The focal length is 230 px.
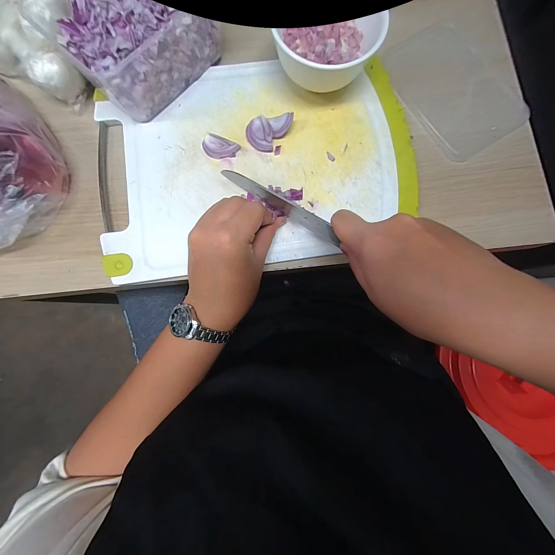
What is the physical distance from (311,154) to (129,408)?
325 millimetres

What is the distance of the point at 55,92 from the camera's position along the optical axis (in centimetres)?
26.0

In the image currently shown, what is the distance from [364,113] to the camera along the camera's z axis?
28.0 centimetres

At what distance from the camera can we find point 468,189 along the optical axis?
11.16 inches

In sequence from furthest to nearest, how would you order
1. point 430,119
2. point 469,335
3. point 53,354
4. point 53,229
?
point 53,354
point 430,119
point 53,229
point 469,335

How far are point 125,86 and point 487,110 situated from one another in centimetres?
41.8

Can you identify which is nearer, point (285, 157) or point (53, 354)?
point (285, 157)

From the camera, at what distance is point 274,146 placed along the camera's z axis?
0.27 meters

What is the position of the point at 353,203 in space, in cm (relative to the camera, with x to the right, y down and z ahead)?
(8.6, -8.4, 26.6)

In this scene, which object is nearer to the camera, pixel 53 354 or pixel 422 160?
pixel 422 160

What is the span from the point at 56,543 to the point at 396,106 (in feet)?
1.64

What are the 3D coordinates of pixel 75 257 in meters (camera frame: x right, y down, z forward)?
(-0.225, -0.022, 0.261)

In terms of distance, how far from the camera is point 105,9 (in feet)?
0.73

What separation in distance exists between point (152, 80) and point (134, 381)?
0.30m

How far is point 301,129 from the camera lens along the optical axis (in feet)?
0.91

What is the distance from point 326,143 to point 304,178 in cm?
5.1

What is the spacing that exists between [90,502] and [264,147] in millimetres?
366

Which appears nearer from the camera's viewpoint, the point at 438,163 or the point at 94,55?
the point at 94,55

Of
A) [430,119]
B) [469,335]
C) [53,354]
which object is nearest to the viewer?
[469,335]

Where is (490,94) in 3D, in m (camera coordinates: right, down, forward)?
(0.268, -0.231, 0.295)

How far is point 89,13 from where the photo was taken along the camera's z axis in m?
0.23

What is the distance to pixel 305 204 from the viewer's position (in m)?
0.26

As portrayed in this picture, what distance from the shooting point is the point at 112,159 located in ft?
0.91
